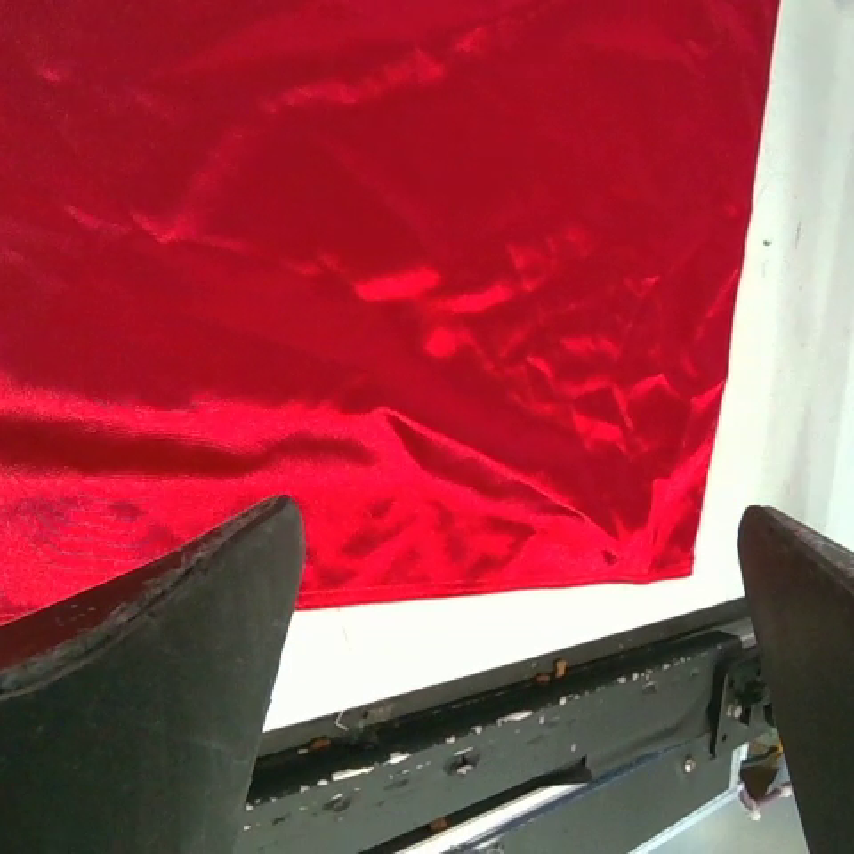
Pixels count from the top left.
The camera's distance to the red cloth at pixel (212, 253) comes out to 25 cm.
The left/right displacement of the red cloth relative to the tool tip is 10 cm left.
